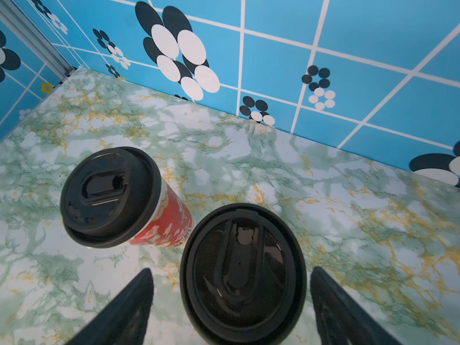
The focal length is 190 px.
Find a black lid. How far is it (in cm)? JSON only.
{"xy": [243, 266], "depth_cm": 12.8}
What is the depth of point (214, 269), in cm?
12.9
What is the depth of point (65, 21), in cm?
41.9
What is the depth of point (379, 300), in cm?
25.2
